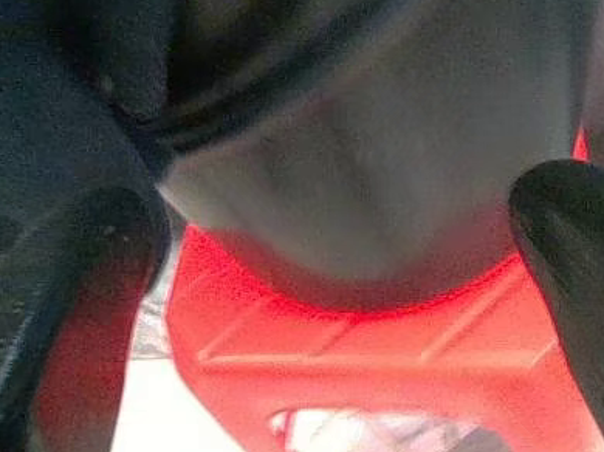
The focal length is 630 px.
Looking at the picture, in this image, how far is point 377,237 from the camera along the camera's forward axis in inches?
11.61

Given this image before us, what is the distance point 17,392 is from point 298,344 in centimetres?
31.8

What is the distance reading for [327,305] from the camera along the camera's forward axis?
36.4 cm

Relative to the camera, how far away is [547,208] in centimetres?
9.6

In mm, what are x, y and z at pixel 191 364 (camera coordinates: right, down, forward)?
(-71, 90, 398)

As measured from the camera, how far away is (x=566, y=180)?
3.73 inches

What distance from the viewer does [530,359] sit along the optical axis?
310 mm

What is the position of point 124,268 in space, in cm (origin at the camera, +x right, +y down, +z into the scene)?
(-2.4, 0.6, 8.5)

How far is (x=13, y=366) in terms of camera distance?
59 millimetres

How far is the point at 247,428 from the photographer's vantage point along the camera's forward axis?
0.443 meters

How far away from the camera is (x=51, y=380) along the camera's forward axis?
0.061 m

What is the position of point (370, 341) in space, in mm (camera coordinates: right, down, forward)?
(39, 65, 351)

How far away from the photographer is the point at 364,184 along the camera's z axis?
0.854ft
